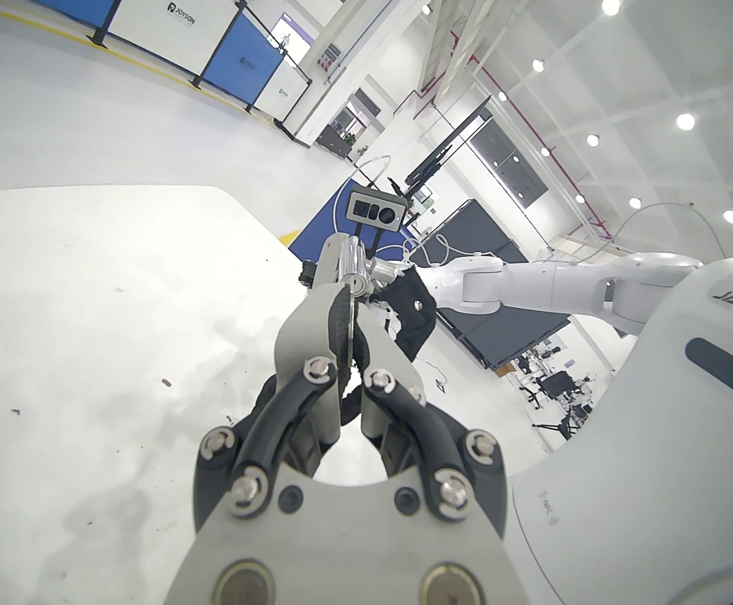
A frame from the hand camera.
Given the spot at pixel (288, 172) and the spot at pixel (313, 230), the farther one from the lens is the spot at pixel (288, 172).
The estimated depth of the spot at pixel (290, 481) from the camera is 0.06 meters.
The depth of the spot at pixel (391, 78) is 5.92 meters.
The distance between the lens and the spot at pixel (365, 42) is 4.12 meters.
